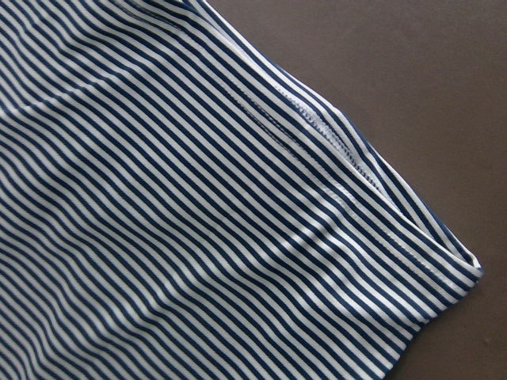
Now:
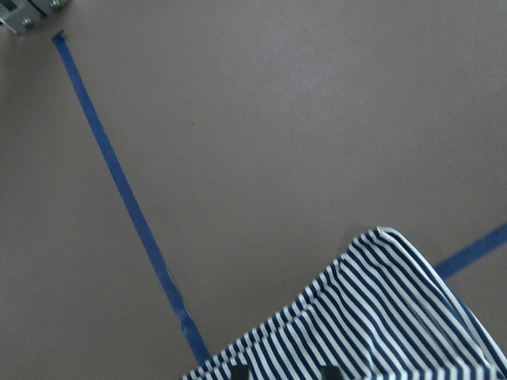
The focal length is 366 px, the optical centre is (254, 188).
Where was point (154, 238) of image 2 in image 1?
out of view
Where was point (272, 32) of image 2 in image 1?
out of view
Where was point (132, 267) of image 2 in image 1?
out of view
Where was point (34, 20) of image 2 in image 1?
out of view
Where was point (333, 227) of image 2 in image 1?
out of view
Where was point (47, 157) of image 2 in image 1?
out of view
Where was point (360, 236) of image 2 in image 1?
out of view
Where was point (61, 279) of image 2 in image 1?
out of view
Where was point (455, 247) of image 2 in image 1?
out of view
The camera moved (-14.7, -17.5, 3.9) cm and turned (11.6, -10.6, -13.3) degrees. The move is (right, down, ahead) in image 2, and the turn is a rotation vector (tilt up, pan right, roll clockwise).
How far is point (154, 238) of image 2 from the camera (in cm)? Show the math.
Match in image 1: out of view, so can't triangulate
Estimated depth ≈ 27.5 cm
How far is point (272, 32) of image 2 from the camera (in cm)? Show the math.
Match in image 1: out of view, so can't triangulate
Estimated depth ≈ 30.6 cm
